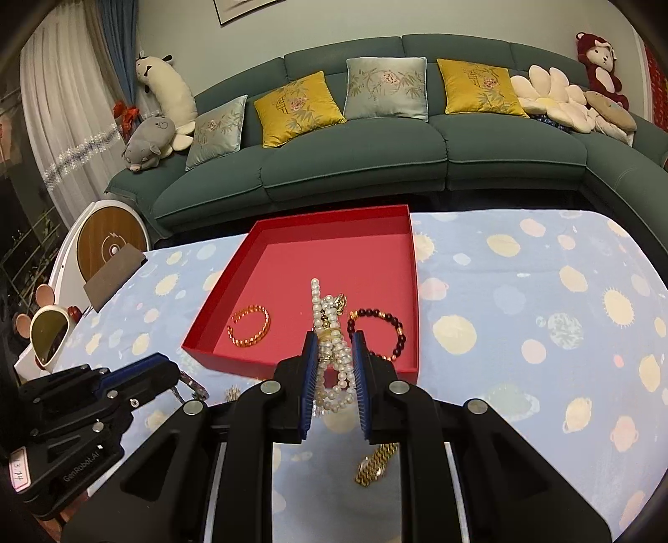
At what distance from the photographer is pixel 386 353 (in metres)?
0.237

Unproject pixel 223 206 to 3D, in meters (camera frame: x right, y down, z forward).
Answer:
(-0.472, -0.278, 1.000)

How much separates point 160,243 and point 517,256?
5.506 feet

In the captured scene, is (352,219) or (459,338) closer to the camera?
(459,338)

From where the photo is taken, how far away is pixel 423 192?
36.76 inches

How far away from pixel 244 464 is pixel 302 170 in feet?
3.072

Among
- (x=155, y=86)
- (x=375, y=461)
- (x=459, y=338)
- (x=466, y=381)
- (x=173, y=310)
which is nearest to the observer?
(x=375, y=461)

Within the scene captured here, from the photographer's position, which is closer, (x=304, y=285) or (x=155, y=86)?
(x=304, y=285)

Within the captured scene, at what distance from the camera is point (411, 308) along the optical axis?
27.0 centimetres

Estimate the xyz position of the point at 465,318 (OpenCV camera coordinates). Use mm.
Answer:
(138, 49, 242)

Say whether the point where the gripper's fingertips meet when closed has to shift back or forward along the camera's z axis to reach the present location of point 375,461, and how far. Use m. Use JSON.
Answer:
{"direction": "forward", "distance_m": 0.033}

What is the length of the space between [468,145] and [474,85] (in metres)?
0.487

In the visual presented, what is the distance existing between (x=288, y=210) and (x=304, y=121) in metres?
0.445

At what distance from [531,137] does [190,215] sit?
1503 mm

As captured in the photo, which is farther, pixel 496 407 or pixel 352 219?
pixel 352 219

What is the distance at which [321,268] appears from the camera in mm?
352

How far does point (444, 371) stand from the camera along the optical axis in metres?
0.208

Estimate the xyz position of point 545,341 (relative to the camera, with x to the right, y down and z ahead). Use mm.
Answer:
(217, 72, 190)

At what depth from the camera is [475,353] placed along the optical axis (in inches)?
8.32

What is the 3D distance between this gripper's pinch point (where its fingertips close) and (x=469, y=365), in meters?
0.154

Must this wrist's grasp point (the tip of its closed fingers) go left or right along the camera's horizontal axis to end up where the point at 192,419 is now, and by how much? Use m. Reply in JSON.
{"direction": "left", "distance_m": 0.044}

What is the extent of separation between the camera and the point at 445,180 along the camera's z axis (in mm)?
861

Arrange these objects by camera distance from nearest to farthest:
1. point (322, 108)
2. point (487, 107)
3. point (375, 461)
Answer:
point (375, 461) → point (487, 107) → point (322, 108)

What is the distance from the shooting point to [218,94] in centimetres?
127.6

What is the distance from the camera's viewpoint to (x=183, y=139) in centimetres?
124.6

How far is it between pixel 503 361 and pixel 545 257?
0.593ft

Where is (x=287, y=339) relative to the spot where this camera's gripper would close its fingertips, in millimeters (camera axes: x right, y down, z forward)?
(-54, 39, 148)
